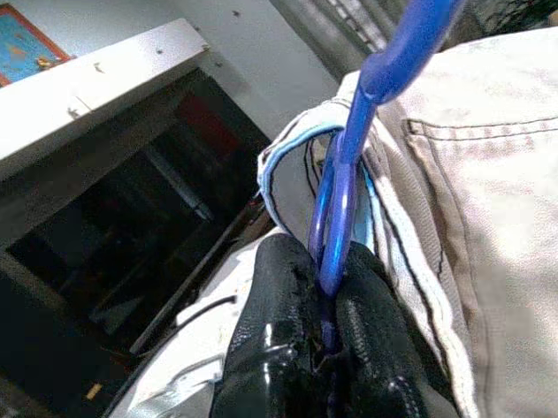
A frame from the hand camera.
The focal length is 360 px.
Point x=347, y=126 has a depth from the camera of 0.07 m.
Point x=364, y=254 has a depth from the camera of 0.08 m.
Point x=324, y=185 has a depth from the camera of 0.09 m.
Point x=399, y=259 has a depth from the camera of 0.09 m.
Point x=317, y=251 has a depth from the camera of 0.09 m.
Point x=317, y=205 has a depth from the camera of 0.09 m.
